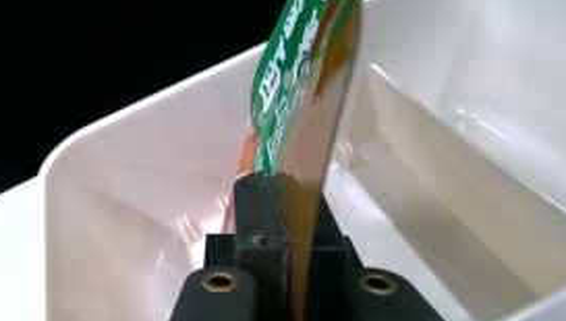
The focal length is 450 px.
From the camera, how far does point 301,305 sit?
7.5cm

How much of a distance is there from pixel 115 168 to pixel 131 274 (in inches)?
2.15

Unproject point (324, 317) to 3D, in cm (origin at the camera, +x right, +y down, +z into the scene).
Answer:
(0.7, 2.7, 7.7)

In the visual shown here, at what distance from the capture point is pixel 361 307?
66 millimetres

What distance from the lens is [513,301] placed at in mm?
195

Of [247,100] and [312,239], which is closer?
[312,239]

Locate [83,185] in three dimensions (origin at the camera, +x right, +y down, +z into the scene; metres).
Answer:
(-0.093, 0.012, 0.201)

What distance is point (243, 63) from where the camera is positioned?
21.1 cm

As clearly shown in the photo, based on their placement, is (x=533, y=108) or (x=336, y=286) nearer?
(x=336, y=286)

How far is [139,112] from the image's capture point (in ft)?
0.665

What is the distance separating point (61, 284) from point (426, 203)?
6.92 inches

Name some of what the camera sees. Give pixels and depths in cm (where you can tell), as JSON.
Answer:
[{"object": "bag", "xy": [314, 83]}, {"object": "tray", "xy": [131, 208], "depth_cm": 22.7}]

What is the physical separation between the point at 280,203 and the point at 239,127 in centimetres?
14.2

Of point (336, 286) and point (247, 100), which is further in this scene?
point (247, 100)

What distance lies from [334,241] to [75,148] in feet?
0.517

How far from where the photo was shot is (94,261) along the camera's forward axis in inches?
7.34

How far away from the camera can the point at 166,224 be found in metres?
0.244

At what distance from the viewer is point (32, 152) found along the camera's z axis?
893mm
